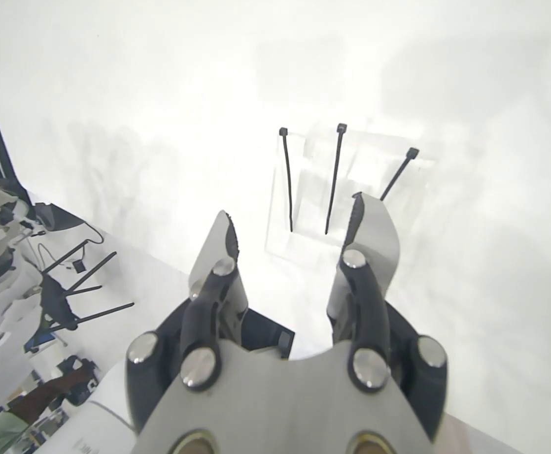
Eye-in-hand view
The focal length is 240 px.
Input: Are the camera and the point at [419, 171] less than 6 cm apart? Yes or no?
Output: no
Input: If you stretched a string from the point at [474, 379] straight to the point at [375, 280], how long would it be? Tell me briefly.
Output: Just about 18.5 cm.
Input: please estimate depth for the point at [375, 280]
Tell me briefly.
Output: 7.6 cm, roughly.
